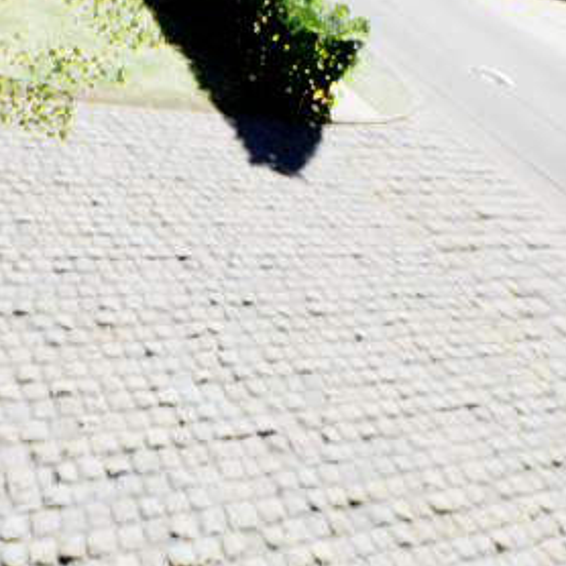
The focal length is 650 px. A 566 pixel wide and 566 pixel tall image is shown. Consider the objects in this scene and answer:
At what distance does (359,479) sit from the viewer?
19.7ft

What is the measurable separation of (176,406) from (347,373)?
6.58ft

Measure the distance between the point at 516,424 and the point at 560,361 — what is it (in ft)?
5.22

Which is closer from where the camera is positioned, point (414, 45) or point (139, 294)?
point (139, 294)

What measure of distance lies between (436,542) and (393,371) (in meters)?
1.98

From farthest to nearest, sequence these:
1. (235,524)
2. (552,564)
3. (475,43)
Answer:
(475,43) → (552,564) → (235,524)

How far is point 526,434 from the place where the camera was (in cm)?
728

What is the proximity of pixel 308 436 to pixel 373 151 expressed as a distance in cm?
676

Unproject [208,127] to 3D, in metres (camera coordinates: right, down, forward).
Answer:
(-1.25, -2.51, 10.40)

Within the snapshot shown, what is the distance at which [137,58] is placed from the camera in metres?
11.6

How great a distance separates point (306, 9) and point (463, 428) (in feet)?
24.0

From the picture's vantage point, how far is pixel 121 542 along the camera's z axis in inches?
185

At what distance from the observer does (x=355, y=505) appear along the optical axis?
5.75m

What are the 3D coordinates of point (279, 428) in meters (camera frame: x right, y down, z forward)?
(-0.07, 1.35, 6.11)

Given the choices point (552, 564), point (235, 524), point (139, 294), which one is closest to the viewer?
point (235, 524)

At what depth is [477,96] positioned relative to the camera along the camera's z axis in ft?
52.8

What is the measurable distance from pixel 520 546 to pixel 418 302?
322 centimetres

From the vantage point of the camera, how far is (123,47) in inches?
465

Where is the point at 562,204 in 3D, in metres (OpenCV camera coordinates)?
(4.88, -1.41, 12.49)

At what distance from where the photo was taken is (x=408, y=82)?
15.3 meters

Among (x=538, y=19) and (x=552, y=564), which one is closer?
(x=552, y=564)

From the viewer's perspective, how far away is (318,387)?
671 centimetres

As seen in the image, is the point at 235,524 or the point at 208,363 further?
the point at 208,363
